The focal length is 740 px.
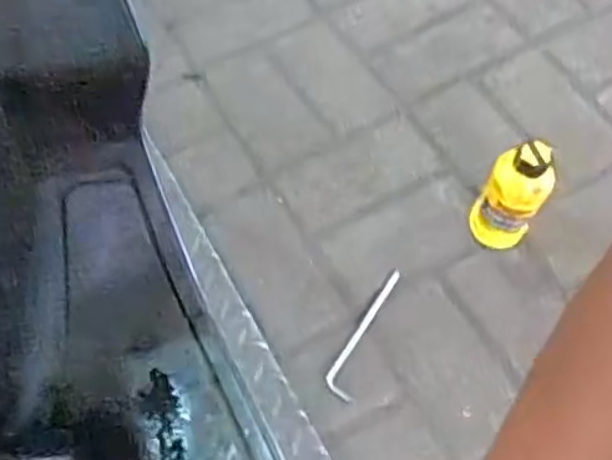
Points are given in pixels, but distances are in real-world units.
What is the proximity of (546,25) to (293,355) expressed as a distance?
2.009 feet

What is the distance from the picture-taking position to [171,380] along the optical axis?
433mm

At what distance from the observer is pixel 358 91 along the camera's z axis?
1.01 m

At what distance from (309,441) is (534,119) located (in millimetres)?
519

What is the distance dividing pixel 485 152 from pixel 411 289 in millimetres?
219

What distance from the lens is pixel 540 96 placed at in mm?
1013

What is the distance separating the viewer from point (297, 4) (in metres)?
1.11

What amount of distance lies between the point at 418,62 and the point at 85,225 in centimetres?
70.0

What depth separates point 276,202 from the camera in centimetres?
92.6

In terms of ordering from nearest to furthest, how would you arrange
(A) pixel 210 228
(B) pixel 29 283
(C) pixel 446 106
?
(B) pixel 29 283, (A) pixel 210 228, (C) pixel 446 106

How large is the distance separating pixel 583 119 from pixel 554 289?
0.835 ft

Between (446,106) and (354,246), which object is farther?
(446,106)

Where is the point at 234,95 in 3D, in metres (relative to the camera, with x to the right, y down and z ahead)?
(-0.098, -0.182, 1.006)

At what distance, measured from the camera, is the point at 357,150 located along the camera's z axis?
97.3 cm

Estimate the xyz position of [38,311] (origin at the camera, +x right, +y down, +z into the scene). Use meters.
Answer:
(-0.162, 0.049, 0.433)

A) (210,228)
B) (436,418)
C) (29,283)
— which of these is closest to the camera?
(29,283)

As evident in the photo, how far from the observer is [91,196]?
441 mm

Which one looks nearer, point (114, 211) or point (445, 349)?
point (114, 211)

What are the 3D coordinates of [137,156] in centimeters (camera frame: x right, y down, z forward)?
(-10.3, -4.4, 44.4)

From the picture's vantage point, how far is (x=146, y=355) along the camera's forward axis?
442 mm

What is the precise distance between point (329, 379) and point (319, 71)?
0.44m

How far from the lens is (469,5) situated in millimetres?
1097
